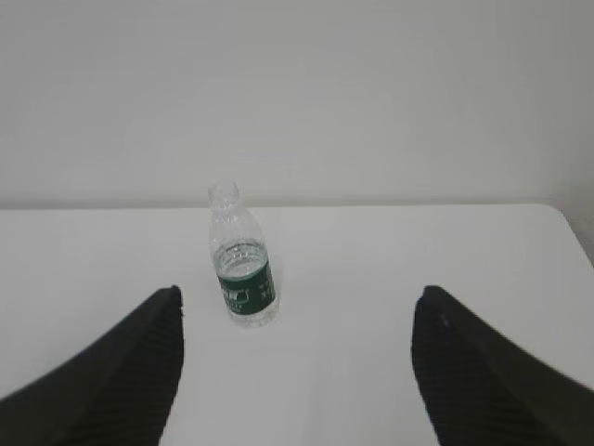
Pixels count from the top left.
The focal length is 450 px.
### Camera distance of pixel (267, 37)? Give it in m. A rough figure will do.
about 0.56 m

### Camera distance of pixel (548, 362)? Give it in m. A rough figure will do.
about 0.46 m

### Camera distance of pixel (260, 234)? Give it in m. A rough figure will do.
about 0.48 m

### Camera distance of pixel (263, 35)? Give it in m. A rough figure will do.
about 0.56 m

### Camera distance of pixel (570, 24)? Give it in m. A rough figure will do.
about 0.52 m

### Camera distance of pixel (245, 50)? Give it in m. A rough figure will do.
about 0.57 m

